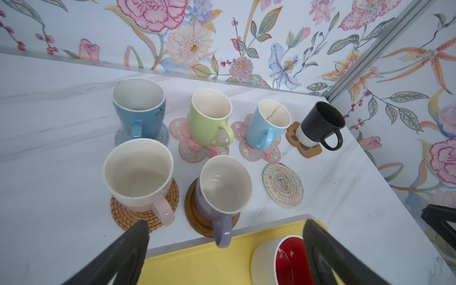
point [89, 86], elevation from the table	0.0 cm
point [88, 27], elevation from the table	6.5 cm
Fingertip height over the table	21.6 cm
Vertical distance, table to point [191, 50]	5.7 cm
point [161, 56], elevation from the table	2.6 cm
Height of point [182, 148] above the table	0.0 cm
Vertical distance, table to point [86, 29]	5.9 cm
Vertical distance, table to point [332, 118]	8.7 cm
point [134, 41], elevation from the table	5.2 cm
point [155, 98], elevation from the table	9.2 cm
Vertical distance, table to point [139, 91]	9.7 cm
